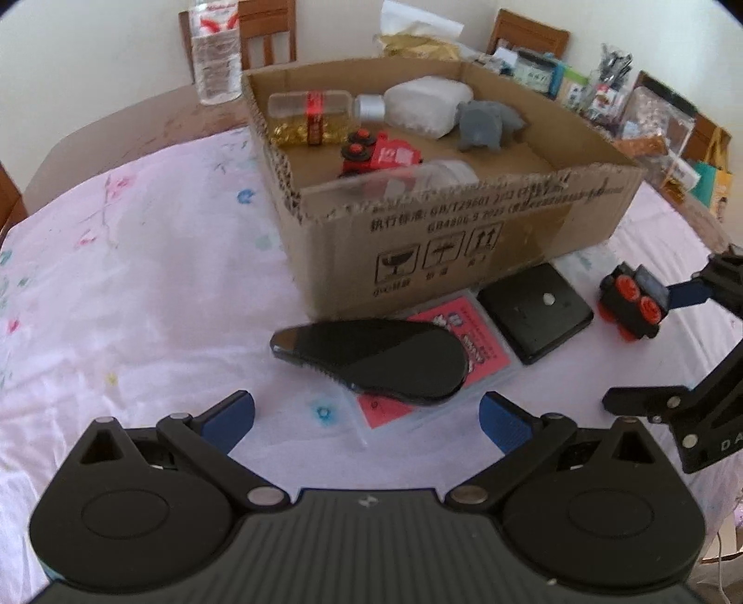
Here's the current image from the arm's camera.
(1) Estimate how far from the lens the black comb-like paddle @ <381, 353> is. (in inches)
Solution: That's 5.8 in.
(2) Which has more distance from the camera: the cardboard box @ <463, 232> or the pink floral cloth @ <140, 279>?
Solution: The pink floral cloth is deeper.
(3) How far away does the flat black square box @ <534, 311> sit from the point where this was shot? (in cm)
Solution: 18.2 cm or so.
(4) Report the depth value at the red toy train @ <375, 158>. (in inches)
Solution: Approximately 7.7 in.
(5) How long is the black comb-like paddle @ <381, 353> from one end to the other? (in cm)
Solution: About 8.6 cm.
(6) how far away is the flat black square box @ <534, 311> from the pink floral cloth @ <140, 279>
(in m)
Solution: I'd say 0.242 m.
